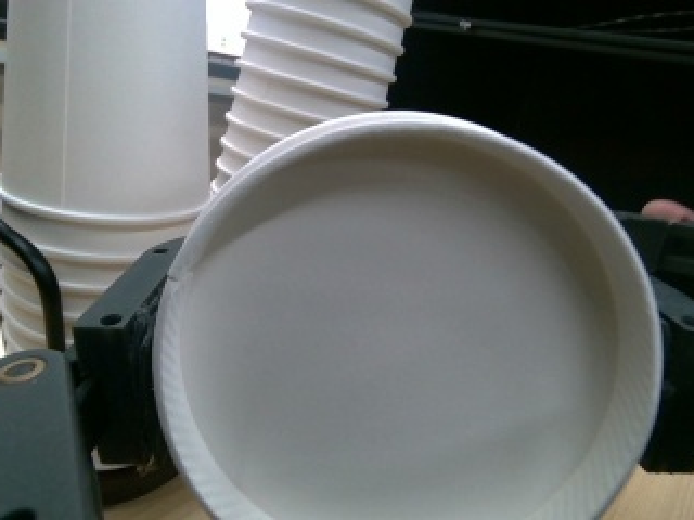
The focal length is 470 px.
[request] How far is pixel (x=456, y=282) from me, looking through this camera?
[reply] 3 inches.
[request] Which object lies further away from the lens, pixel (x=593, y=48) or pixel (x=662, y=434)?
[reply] Pixel (x=593, y=48).
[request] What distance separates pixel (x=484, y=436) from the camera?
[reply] 3 inches.
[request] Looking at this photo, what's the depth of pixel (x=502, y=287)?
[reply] 3 inches.
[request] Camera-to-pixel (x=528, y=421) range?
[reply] 3 inches.
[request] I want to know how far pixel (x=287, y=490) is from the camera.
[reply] 3 inches.
